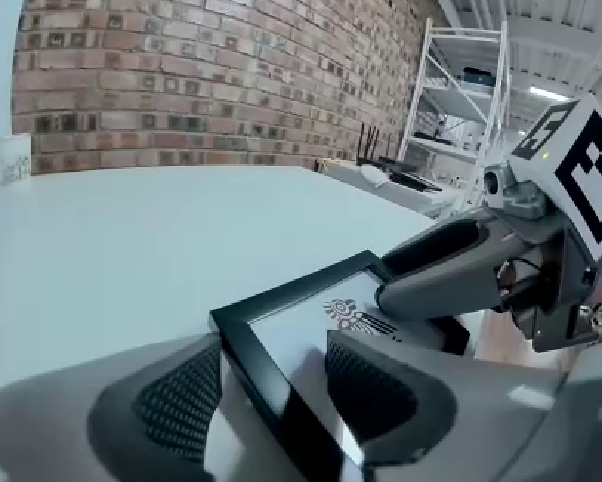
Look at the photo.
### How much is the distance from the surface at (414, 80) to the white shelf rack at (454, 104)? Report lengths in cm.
It comes to 48.6 centimetres.

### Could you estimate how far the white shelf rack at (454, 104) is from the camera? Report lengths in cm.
That's 166.6 centimetres.

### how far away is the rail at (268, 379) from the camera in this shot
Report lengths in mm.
It's 99 millimetres away.

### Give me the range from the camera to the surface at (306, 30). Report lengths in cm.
That's 74.7 centimetres.

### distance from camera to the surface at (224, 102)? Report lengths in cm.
The depth is 69.6 centimetres.

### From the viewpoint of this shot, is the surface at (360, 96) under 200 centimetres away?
yes

